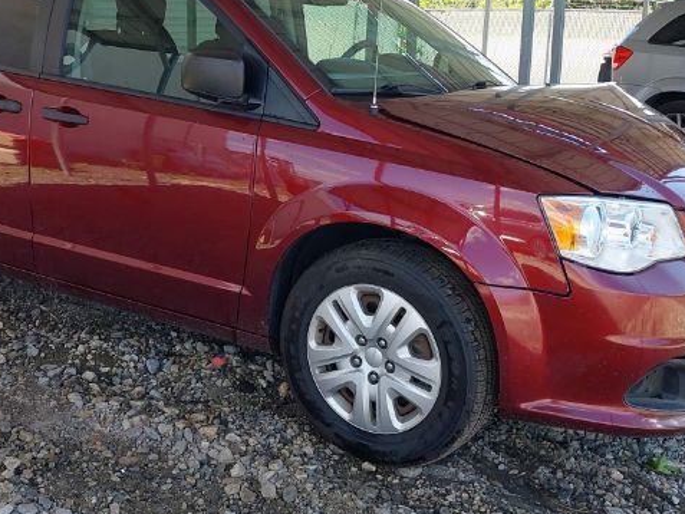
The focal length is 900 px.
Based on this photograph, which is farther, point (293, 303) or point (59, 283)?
point (59, 283)

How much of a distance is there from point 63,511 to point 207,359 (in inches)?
49.3

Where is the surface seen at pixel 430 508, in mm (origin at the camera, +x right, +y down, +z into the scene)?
(280, 817, 3035)

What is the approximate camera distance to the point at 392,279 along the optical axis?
300 cm

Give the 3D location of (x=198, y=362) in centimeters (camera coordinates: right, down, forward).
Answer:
(-64, 47, 397)

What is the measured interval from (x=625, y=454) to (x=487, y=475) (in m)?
0.59

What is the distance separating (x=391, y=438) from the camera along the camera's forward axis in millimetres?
3136

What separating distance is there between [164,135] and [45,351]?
4.19ft

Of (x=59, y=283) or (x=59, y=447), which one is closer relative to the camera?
(x=59, y=447)

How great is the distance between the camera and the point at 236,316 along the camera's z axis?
340 centimetres

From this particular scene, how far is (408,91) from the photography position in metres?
3.48

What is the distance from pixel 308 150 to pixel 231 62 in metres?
0.41

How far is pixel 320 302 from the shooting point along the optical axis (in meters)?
3.16

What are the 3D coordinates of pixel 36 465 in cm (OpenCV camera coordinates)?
(-106, 72, 309)

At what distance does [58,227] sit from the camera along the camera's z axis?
3.68 meters

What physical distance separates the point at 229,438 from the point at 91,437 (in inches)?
20.1

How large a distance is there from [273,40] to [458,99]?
2.48 feet

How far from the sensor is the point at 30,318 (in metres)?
4.34

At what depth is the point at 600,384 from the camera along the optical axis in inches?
115

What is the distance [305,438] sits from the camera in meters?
3.41
